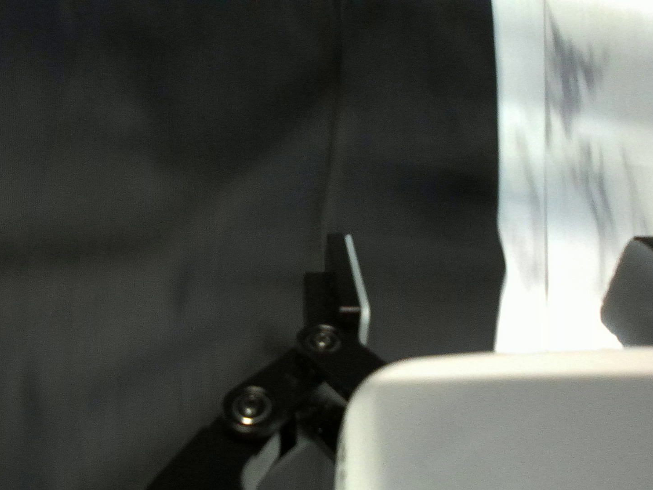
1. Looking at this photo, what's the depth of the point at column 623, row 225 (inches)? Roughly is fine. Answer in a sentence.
The point at column 623, row 225 lies at roughly 13 in from the camera.
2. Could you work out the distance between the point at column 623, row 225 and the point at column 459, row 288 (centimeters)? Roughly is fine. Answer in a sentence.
A straight line from the point at column 623, row 225 to the point at column 459, row 288 would be 13 cm long.
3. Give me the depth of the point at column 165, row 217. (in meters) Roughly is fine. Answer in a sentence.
The range from the camera to the point at column 165, row 217 is 0.21 m.
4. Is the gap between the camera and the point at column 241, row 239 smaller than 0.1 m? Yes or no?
No.
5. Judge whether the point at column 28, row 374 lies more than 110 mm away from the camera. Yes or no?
Yes.
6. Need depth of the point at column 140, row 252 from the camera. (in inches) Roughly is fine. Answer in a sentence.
The point at column 140, row 252 appears at a camera distance of 8 in.
